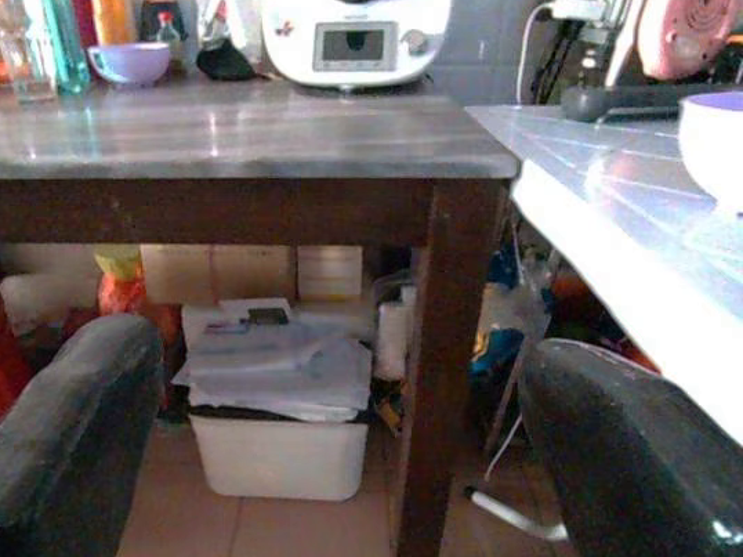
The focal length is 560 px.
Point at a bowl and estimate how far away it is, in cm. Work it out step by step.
Position in the image: (137, 64)
Edges: (91, 64), (167, 64)
Apparent size = 167 - 91 = 76 px
Physical size ≈ 11.5 cm
Distance from the camera = focal length × physical size / apparent size = 560 × 11.5 / 76 = 84.7 cm
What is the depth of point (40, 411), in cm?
6.8
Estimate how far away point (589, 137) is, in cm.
53.8
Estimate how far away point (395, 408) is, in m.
1.046
